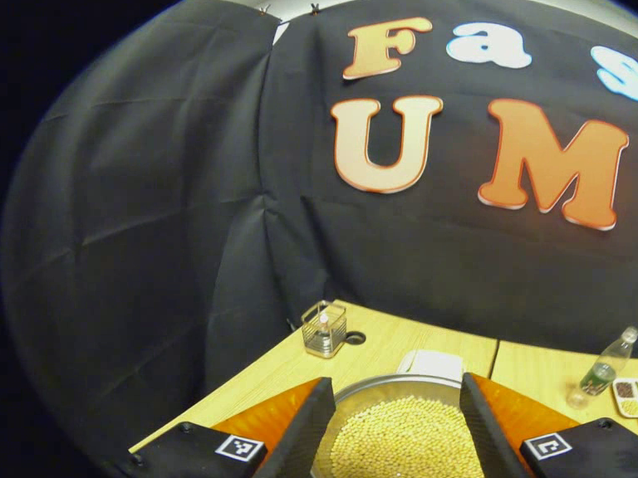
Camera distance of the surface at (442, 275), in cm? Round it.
63 cm
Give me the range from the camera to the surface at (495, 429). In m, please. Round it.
0.06 m
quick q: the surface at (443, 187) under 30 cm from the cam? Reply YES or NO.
NO
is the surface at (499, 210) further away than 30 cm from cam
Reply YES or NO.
YES
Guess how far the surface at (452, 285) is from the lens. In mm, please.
614 mm
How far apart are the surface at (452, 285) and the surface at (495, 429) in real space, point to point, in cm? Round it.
63 cm
